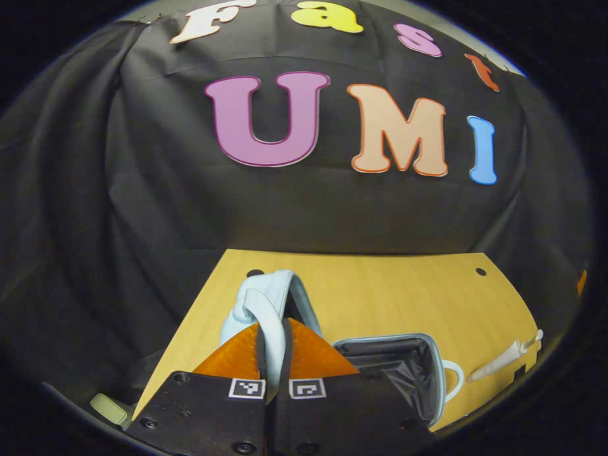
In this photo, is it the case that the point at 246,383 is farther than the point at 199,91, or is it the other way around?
the point at 199,91

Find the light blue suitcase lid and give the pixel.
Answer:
(267, 300)

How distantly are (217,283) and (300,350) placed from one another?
0.519 metres

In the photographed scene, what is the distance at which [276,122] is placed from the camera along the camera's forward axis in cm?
47.5

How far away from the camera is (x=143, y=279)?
2.027ft

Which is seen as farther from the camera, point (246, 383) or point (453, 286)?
point (453, 286)

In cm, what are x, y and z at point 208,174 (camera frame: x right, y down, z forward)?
(-26.5, -17.3, 53.4)

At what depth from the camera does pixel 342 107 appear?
45.5 centimetres

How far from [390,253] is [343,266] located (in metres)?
0.212

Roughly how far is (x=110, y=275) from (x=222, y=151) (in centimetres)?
62.0

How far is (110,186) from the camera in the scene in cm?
45.2

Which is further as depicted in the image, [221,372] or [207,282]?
[207,282]

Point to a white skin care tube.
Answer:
(506, 358)

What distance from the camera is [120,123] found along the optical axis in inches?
14.95

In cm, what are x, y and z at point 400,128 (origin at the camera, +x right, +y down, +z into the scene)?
(27.8, -31.2, 48.7)

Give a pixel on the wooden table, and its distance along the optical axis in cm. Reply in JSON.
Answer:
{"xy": [384, 288], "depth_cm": 55.2}

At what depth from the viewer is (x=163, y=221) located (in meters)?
0.598

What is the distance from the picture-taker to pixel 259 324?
118 mm

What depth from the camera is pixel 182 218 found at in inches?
23.82

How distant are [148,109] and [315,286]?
77.6 centimetres
